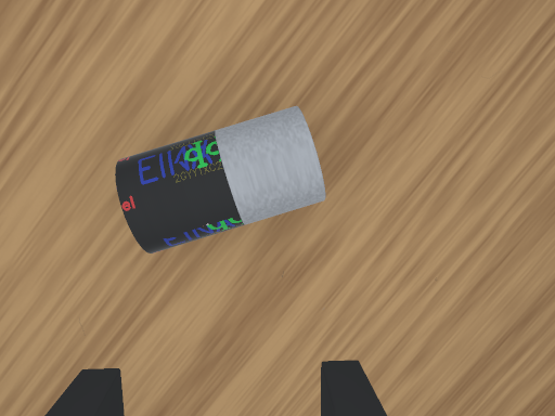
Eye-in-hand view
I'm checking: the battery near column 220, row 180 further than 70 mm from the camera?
yes
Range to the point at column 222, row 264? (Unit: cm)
17.3 cm from the camera.
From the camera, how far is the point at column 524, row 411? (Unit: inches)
Around 7.7 in.
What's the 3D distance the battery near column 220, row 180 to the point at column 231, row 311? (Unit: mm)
Around 65 mm.
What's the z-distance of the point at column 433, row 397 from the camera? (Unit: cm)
It's about 19.1 cm away.
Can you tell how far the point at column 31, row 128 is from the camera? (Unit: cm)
Maybe 15.8 cm.
